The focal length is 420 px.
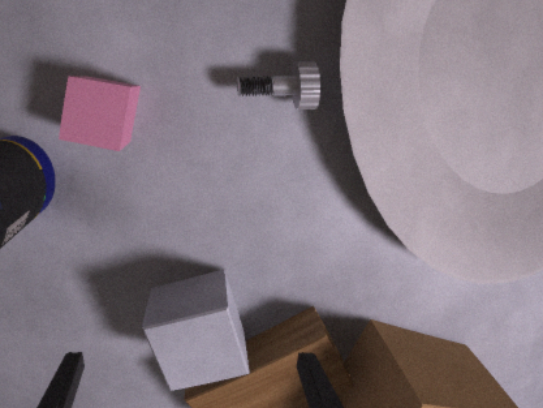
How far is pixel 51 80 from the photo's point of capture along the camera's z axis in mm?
194

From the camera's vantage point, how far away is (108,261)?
227 millimetres

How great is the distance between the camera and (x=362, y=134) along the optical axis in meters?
0.206

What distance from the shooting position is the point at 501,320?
0.938ft

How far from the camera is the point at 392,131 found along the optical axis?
0.710ft

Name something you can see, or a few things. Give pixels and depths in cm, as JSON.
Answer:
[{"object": "cube", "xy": [195, 331], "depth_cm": 19.8}, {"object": "block", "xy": [268, 379], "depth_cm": 22.7}, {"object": "bolt", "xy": [287, 85], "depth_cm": 19.8}, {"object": "plate", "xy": [487, 77], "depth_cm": 22.6}]

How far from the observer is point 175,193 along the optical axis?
222 mm

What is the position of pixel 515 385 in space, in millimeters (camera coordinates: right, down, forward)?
(222, 157, 314)

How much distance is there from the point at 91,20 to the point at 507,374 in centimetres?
39.7

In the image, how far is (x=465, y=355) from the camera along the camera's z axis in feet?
0.872

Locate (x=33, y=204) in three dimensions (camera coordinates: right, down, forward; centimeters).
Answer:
(-11.2, 0.1, 17.9)

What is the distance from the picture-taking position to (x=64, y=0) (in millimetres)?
183
